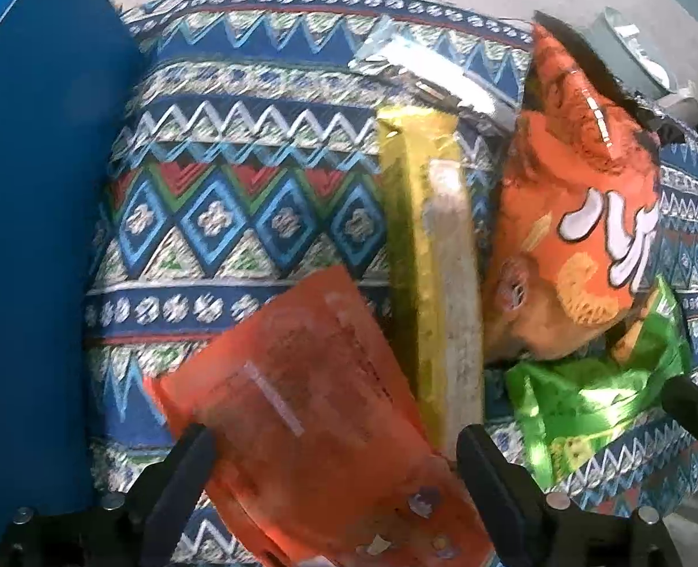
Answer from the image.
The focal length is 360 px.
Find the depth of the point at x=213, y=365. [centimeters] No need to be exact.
12 cm
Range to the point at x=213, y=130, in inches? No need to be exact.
6 in
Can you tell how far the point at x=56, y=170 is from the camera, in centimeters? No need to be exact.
11 cm
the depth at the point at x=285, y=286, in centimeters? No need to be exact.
16 cm
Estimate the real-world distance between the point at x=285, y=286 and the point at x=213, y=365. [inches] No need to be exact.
2 in
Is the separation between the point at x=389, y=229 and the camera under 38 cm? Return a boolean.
true
